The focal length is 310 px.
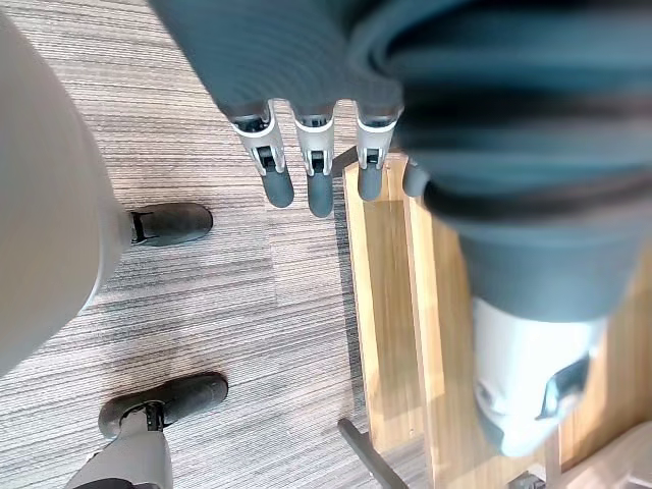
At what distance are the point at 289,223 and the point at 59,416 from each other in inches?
18.04

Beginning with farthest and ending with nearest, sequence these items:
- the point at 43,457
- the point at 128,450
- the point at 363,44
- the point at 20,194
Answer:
the point at 43,457
the point at 128,450
the point at 20,194
the point at 363,44

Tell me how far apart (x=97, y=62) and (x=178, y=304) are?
1.247 ft

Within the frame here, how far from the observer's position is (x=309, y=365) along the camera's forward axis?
1.988 feet

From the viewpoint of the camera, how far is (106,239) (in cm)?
18.8

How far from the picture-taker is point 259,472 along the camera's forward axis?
0.574 meters

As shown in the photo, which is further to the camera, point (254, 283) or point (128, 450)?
point (254, 283)

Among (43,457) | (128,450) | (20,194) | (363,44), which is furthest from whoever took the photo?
(43,457)

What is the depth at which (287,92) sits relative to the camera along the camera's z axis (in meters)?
0.062

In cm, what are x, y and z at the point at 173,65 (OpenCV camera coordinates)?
(-25.7, -30.0, 48.3)

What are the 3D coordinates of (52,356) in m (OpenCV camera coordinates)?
(-0.411, 0.148, 0.439)

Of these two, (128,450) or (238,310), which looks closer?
(128,450)

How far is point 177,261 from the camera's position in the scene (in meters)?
0.501

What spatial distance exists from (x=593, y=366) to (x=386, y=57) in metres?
0.299

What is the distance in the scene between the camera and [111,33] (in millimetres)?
447

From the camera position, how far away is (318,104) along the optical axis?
0.065 metres

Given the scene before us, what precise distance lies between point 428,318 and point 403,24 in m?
0.374

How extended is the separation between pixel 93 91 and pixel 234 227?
27.8 centimetres

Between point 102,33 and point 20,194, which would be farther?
point 102,33

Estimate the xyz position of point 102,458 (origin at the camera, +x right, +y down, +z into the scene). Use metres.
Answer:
(-0.242, 0.213, 0.313)

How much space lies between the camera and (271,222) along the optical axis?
0.560 metres

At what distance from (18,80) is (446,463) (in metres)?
0.514

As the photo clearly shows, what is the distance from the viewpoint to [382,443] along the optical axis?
1.849ft
